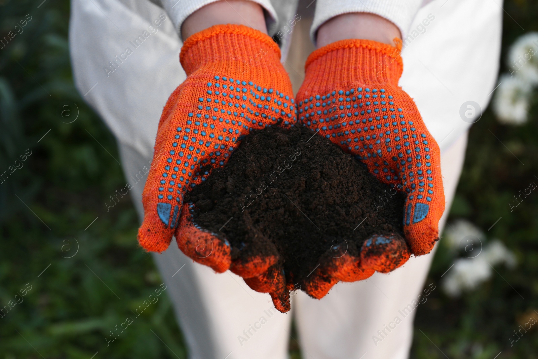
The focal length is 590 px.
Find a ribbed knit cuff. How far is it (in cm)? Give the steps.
Pixel: (231, 50)
Opposite edges: (181, 49), (279, 51)
Size in pixels = √((279 − 181)² + (51 − 49)²) = 98 px
Actual size ≈ 7.8 cm
Distance from the camera = focal length × actual size ÷ size in pixels = 590 × 7.8 ÷ 98 = 47.0 cm
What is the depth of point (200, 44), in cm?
46.4
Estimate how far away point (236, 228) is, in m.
0.412
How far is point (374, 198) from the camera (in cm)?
44.3
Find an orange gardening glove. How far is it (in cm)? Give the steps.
Pixel: (211, 137)
Opposite edges: (181, 248), (243, 27)
Size in pixels = √((243 − 181)² + (248 − 27)²) = 230 px
Actual size ≈ 17.4 cm
Distance from the camera = focal length × actual size ÷ size in pixels = 590 × 17.4 ÷ 230 = 44.6 cm
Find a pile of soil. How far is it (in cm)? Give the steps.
Pixel: (295, 201)
Opposite edges: (191, 191), (401, 209)
Size in pixels = √((401 − 191)² + (209 − 191)²) = 211 px
Actual size ≈ 15.6 cm
Distance from the camera = focal length × actual size ÷ size in pixels = 590 × 15.6 ÷ 211 = 43.6 cm
